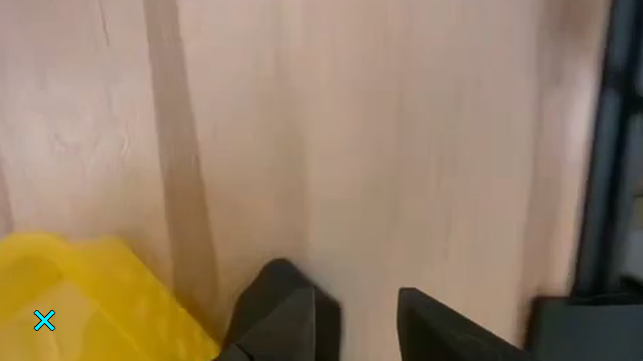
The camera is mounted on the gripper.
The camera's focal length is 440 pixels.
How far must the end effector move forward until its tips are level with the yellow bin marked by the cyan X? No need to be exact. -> Roughly 22 millimetres.
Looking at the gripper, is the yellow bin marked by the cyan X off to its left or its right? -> Left.
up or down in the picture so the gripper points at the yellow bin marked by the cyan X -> Down.
